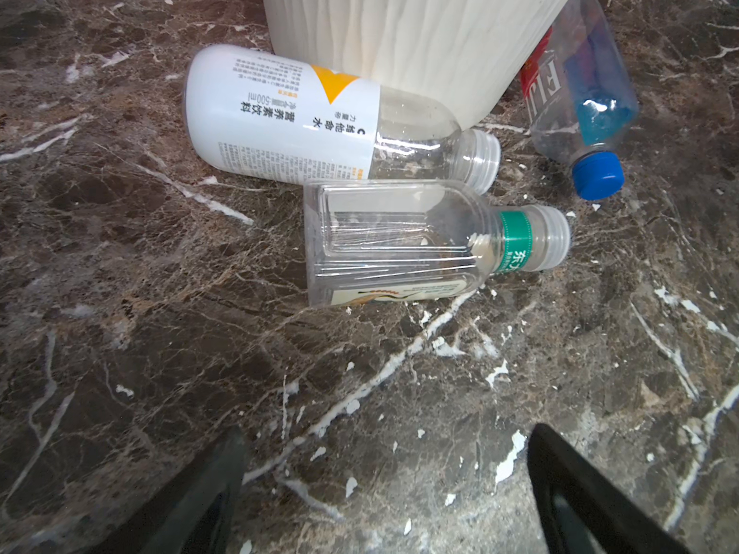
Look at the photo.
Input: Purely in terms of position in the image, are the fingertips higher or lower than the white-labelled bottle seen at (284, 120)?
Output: In the image, the fingertips appear lower than the white-labelled bottle seen at (284, 120).
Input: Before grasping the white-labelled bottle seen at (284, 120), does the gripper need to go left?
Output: yes
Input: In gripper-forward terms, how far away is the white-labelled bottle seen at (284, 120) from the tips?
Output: Estimated 12.3 cm.
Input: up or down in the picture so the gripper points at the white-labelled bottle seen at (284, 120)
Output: Up from the camera's view.
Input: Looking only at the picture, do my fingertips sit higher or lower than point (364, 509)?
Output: The fingertips are higher in the picture.
